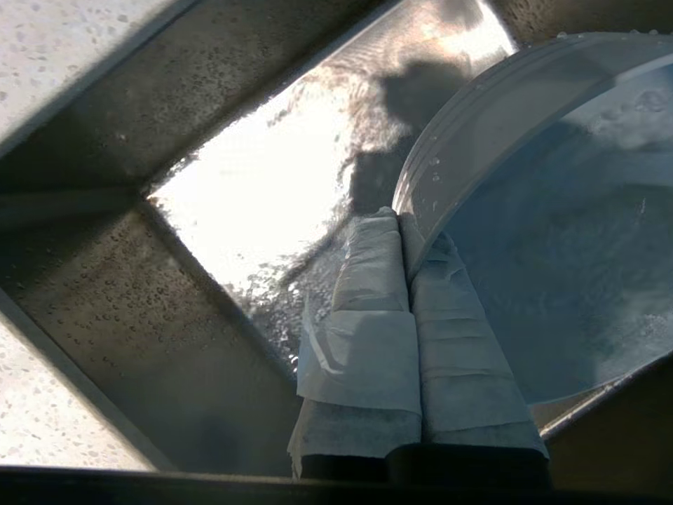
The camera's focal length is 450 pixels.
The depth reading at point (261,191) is 43.5 centimeters.
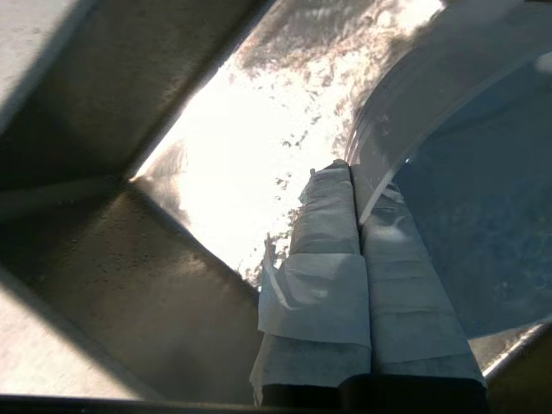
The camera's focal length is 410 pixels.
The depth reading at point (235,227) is 47.1 centimeters.
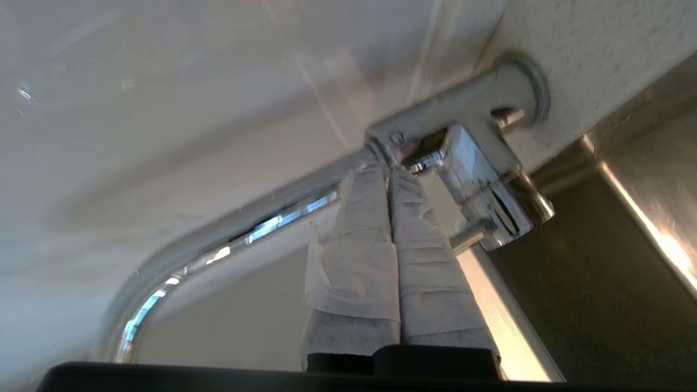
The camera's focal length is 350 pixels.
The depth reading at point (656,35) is 14.3 centimeters.
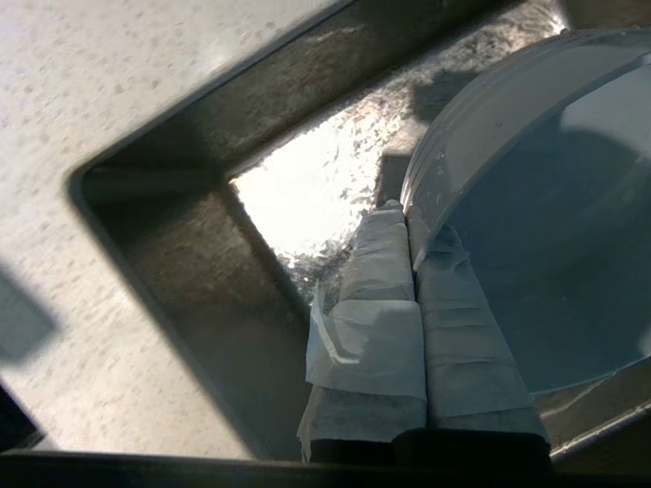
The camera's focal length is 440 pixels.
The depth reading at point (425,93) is 42.5 centimeters.
